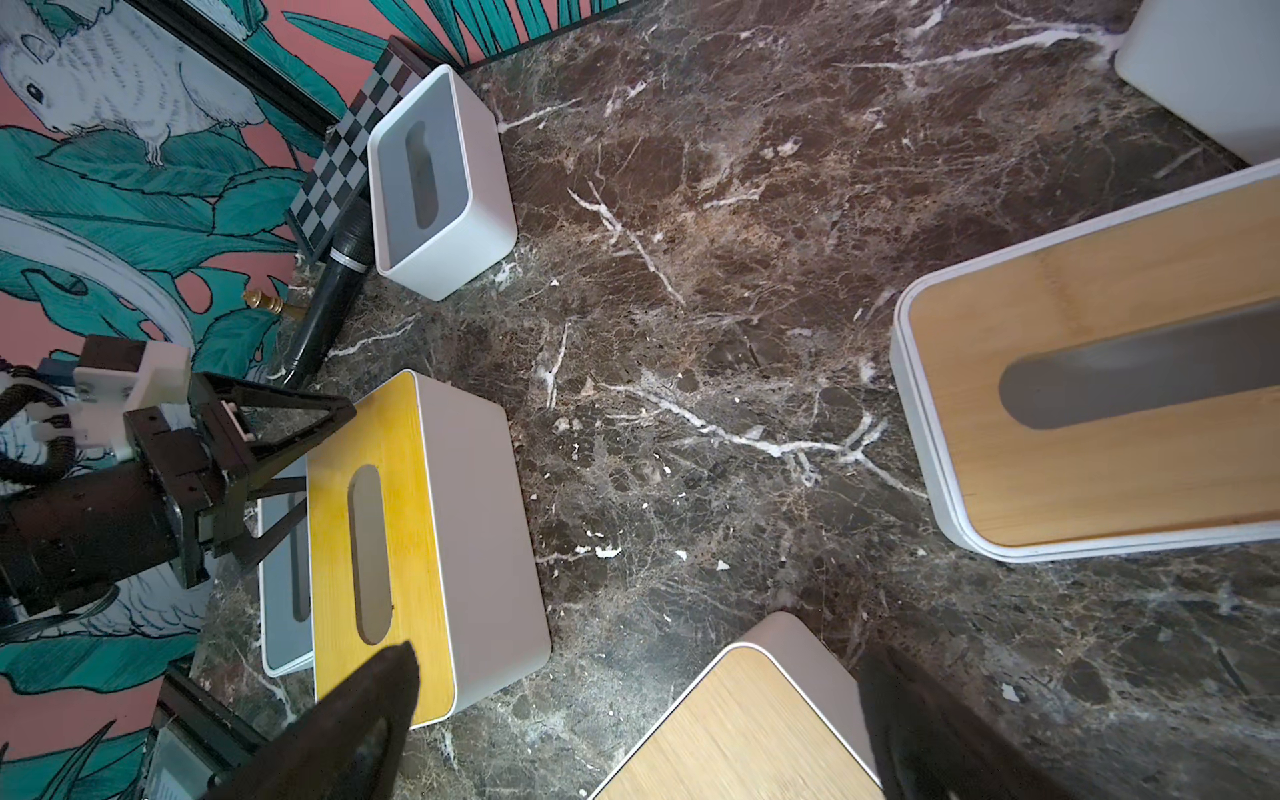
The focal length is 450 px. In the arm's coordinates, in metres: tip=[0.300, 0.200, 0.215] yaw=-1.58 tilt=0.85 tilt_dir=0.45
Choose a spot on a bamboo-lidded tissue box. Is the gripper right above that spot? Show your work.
Bamboo-lidded tissue box: at (424, 573)
Spot straight below the gripper: (787, 591)
Error right in the image ≈ -0.196 m
Error up in the image ≈ 0.007 m
Image right, in the arm's axes = (cos(yaw), sin(yaw)) = (cos(-1.58), sin(-1.58)) = (-0.009, -1.000)
Image up, in the arm's axes = (-sin(yaw), cos(yaw)) = (1.000, -0.009)
Move = error right × image right + error up × image up = -0.196 × (-0.009, -1.000) + 0.007 × (1.000, -0.009) = (0.009, 0.196) m
New position = tip + move = (0.300, 0.200) + (0.009, 0.196) = (0.309, 0.396) m
Distance to move = √(0.009² + 0.196²) = 0.196 m
Lined up (within 0.02 m)? 0.196 ≥ 0.02, so no
